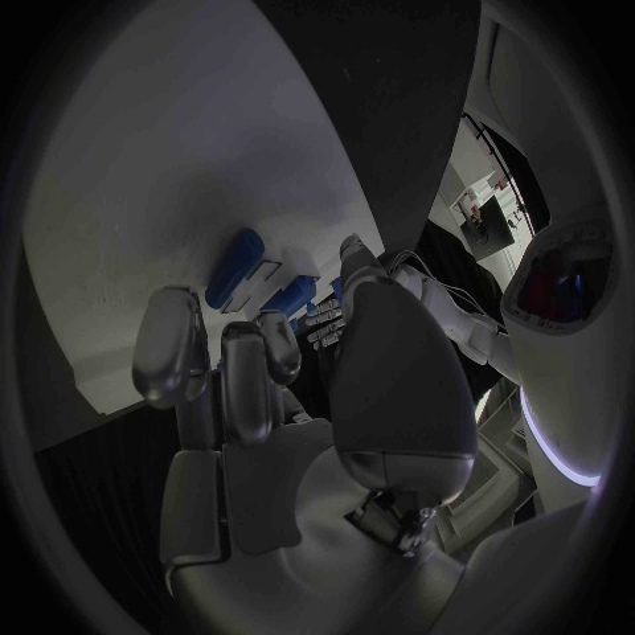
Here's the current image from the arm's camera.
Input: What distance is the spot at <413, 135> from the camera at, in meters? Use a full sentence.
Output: In camera coordinates, the spot at <413, 135> has a depth of 0.087 m.
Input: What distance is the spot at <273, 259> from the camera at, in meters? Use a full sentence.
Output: In camera coordinates, the spot at <273, 259> has a depth of 0.112 m.
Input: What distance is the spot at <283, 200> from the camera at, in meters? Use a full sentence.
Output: In camera coordinates, the spot at <283, 200> has a depth of 0.090 m.
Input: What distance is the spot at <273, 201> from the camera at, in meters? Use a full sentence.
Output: In camera coordinates, the spot at <273, 201> has a depth of 0.087 m.
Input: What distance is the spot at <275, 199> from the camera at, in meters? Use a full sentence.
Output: In camera coordinates, the spot at <275, 199> has a depth of 0.086 m.
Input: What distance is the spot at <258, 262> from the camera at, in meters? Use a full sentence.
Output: In camera coordinates, the spot at <258, 262> has a depth of 0.102 m.
